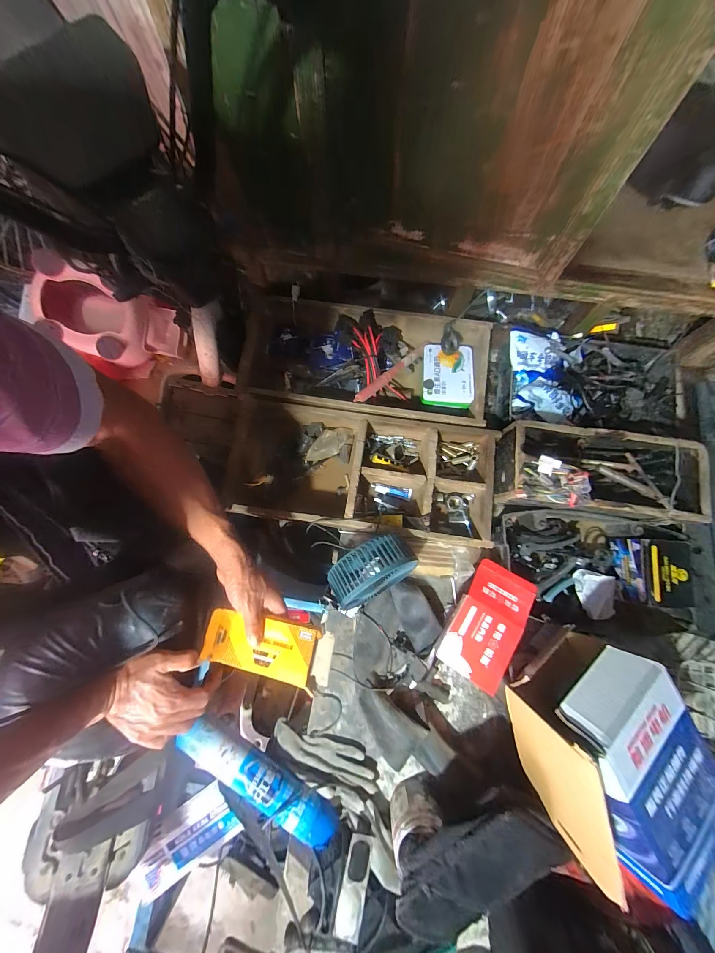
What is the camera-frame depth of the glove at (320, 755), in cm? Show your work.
Edge pixels: (274, 729), (379, 775)
Real size across the view: about 22.3 cm
Size in the image = sqrt((379 - 274)^2 + (775 - 729)^2) = 115 px
Focal length: about 310 px
Distance = focal length * real size / size in the image = 310 * 22.3 / 115 = 60.1 cm
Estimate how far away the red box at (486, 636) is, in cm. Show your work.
Edge pixels: (514, 573), (464, 678)
Real size across the view: about 20.9 cm
Size in the image = sqrt((514 - 464)^2 + (678 - 573)^2) = 116 px
Distance = focal length * real size / size in the image = 310 * 20.9 / 116 = 55.9 cm
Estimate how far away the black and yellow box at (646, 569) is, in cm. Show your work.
Edge pixels: (613, 566), (691, 566)
Real size across the view: about 15.8 cm
Size in the image = 691 - 613 = 78 px
Distance = focal length * real size / size in the image = 310 * 15.8 / 78 = 62.8 cm
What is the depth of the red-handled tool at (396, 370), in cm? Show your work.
Edge pixels: (354, 402), (429, 344)
Real size across the view: about 21.0 cm
Size in the image = sqrt((429 - 354)^2 + (402 - 344)^2) = 95 px
Distance = focal length * real size / size in the image = 310 * 21.0 / 95 = 68.5 cm
